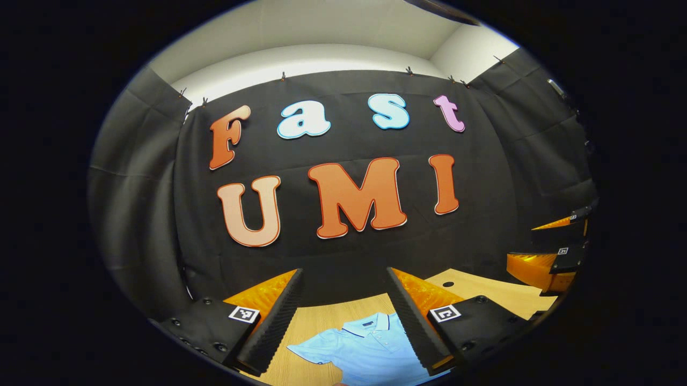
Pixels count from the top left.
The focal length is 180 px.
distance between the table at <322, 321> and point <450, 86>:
183 cm
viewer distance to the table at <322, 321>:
53 cm
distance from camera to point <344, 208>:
70 cm
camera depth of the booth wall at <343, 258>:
69 cm
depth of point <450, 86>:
85 cm
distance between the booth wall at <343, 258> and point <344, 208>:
24 cm
